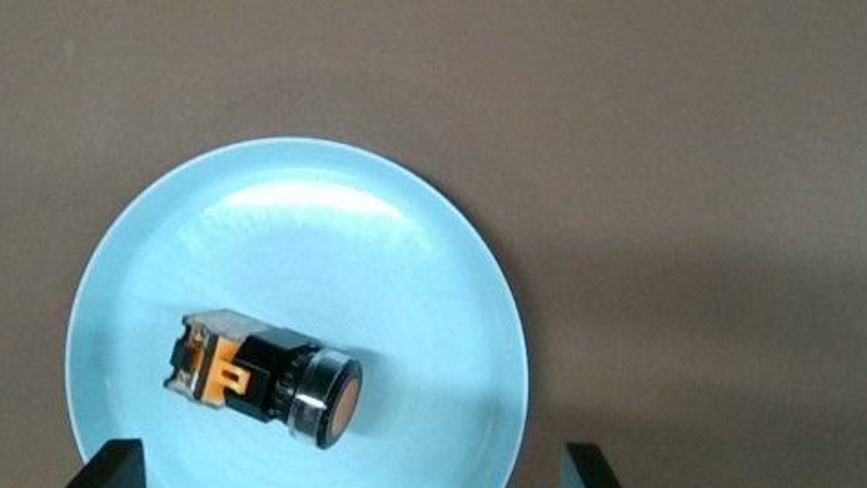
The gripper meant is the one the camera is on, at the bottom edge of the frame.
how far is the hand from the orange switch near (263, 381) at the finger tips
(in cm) My estimate: 9.7 centimeters.
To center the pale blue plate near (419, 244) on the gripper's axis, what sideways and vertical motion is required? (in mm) You'd move 19 millimeters right and 40 millimeters up.
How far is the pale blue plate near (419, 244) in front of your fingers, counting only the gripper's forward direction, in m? Roughly 0.115 meters.
